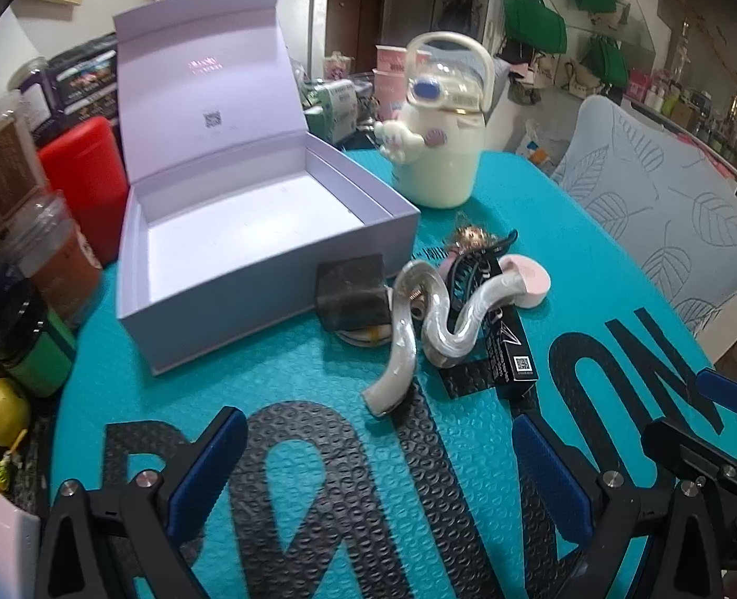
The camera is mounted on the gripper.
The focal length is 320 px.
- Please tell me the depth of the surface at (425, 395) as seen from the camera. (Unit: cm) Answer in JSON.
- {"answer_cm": 19.0}
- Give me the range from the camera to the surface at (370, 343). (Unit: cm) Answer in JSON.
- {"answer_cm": 20.9}
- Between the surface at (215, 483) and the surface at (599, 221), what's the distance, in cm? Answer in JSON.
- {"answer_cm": 58.3}
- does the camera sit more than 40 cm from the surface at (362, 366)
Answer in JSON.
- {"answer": false}
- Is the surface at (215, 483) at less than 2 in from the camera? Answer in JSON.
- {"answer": false}
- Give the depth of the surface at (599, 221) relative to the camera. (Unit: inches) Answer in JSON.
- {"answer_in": 16.6}
